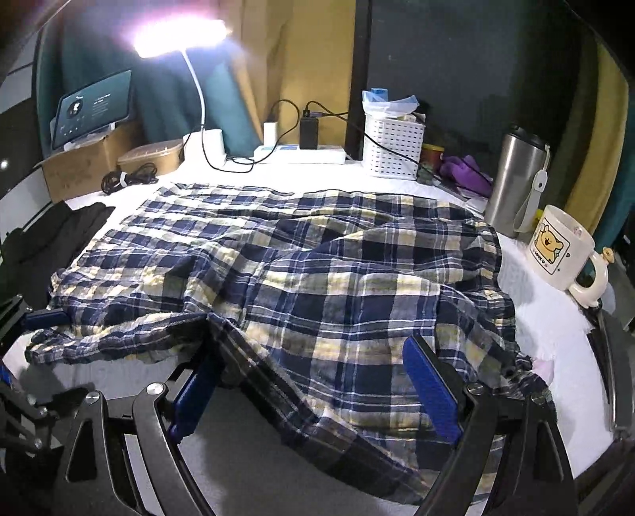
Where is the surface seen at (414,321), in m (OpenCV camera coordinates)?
(0.060, 0.030, 0.137)

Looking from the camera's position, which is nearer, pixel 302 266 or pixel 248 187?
pixel 302 266

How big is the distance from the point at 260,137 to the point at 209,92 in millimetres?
161

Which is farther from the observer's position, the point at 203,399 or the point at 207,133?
the point at 207,133

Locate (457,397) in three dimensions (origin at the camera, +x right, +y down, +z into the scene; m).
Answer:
(0.047, 0.042, 0.064)

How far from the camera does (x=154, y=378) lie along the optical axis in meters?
0.133

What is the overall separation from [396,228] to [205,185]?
0.307 m

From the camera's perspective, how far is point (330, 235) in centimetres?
24.7

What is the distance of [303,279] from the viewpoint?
0.167 m

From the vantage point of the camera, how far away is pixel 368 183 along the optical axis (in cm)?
39.5

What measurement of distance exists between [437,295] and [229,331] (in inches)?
4.82

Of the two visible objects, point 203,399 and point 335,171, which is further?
point 335,171

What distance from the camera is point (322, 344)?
144 mm

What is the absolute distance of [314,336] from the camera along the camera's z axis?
0.147 metres

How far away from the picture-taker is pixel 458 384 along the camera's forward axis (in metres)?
0.070

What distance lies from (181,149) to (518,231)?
2.145 ft

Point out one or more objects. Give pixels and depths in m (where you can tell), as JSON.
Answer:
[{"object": "steel tumbler", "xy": [515, 182], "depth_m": 0.238}, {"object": "power strip", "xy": [301, 155], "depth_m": 0.458}, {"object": "pants", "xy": [317, 278], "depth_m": 0.165}, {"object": "lit desk lamp", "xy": [204, 147], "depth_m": 0.439}, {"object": "white basket", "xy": [393, 147], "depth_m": 0.377}, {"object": "black garment", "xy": [51, 235]}]

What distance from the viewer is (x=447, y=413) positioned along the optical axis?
0.063 m
